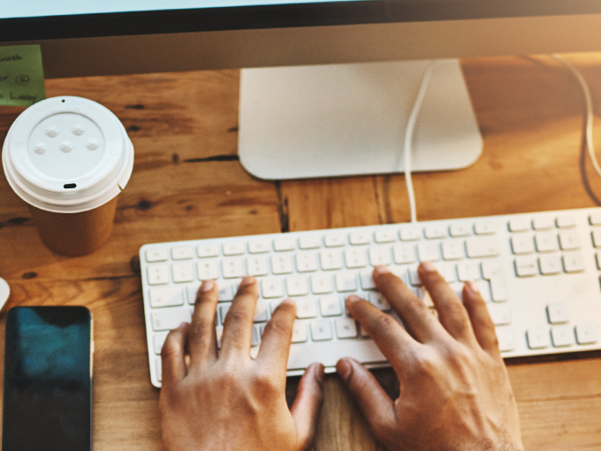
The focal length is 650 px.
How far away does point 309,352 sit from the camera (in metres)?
0.58

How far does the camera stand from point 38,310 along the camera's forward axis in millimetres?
566

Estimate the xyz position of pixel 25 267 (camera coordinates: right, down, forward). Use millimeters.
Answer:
(-259, 39, 593)

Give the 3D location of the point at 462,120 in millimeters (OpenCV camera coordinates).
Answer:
(171, -111, 693)

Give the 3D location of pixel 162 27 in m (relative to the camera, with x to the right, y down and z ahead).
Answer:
(-0.11, -0.15, 0.50)

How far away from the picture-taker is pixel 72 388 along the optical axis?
55 cm

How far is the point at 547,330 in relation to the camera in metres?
0.61

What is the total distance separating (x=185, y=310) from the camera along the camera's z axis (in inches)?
22.7

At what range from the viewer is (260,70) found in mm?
689

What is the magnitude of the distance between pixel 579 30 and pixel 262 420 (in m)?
0.43

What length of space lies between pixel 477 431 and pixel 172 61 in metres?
0.41

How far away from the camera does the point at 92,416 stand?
1.82 ft

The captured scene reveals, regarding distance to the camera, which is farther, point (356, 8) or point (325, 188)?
point (325, 188)

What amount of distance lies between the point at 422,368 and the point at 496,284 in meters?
0.11

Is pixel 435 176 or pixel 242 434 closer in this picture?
pixel 242 434

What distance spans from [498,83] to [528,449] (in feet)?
1.26

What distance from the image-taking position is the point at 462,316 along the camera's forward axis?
1.95 ft

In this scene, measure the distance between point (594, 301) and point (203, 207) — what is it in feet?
1.25

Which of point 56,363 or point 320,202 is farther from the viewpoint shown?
point 320,202

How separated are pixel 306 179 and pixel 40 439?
0.34 m

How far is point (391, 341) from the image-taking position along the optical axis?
572mm
